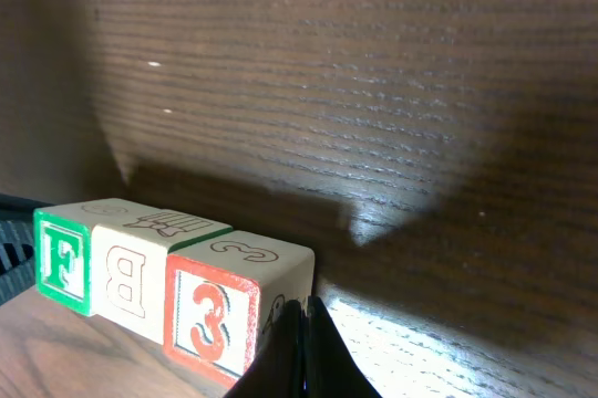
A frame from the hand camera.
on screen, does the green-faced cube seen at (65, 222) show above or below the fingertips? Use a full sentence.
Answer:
In the photo, the green-faced cube seen at (65, 222) is above the fingertips.
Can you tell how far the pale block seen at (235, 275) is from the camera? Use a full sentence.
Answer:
Relative to the camera, the pale block seen at (235, 275) sits at a depth of 3.3 inches.
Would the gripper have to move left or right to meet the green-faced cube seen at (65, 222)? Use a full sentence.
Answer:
For alignment with the green-faced cube, the direction of travel is left.
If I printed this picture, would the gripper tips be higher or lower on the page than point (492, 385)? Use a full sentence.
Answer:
The gripper tips are higher in the picture.
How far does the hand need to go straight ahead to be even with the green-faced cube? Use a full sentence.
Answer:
The forward offset of the green-faced cube from the gripper's fingertips along the approach axis is 1.1 inches.
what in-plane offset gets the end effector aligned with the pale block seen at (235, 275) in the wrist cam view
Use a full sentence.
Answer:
Centering the claw on the pale block seen at (235, 275) means moving it 0.5 inches to the left and 0.8 inches up.
